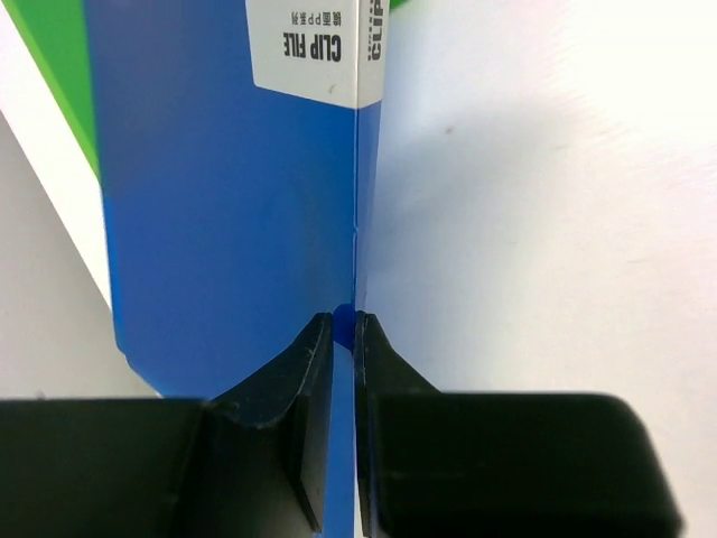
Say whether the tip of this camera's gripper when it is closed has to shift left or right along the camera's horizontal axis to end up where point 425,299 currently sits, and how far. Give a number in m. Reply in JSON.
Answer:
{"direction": "right", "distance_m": 0.038}

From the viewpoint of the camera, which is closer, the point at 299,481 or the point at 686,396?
the point at 299,481

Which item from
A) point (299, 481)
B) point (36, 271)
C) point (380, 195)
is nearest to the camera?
point (299, 481)

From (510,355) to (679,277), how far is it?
0.08m

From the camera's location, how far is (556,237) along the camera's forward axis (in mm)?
189

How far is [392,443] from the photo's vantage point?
0.03 m

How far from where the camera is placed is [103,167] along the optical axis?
0.885ft

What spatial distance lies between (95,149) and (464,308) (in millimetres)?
245

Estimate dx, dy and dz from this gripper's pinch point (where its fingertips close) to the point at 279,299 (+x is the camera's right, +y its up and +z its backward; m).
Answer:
(-0.030, 0.006, -0.042)

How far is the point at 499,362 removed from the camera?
0.22 meters

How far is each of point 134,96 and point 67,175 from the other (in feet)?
0.38

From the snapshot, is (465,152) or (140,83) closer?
(465,152)

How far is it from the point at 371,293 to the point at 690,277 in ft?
0.46

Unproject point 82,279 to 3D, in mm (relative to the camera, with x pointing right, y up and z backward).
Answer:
(-269, -4, -417)

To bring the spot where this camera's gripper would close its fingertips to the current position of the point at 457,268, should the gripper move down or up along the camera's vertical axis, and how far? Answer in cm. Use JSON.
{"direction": "up", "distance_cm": 2.0}

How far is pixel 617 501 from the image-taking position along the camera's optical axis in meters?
0.03

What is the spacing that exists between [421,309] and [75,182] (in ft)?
0.83

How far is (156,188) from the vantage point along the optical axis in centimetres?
23.4

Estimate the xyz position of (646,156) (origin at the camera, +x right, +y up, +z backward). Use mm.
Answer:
(110, 46, -167)

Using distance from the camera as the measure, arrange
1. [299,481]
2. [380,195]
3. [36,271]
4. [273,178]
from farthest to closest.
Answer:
[36,271], [380,195], [273,178], [299,481]

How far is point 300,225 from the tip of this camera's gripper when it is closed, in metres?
0.04

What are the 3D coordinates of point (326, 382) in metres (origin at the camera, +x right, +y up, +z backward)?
(-0.009, -0.029, -0.117)

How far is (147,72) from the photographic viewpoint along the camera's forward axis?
0.697 ft

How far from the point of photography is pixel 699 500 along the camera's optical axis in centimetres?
20.0

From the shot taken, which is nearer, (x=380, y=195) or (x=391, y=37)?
(x=391, y=37)

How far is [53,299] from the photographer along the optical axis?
15.51 inches

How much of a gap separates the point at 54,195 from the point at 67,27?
11.6 centimetres
